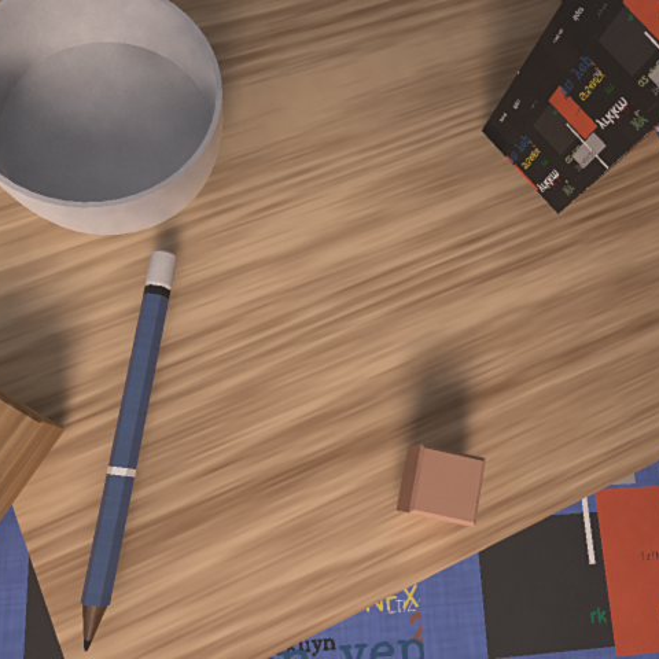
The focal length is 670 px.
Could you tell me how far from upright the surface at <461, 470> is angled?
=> 90 degrees
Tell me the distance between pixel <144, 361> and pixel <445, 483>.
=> 11.3 centimeters
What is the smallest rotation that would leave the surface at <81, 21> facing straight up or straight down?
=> 83 degrees
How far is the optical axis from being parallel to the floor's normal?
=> 15 degrees
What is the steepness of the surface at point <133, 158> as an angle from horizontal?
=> 0 degrees
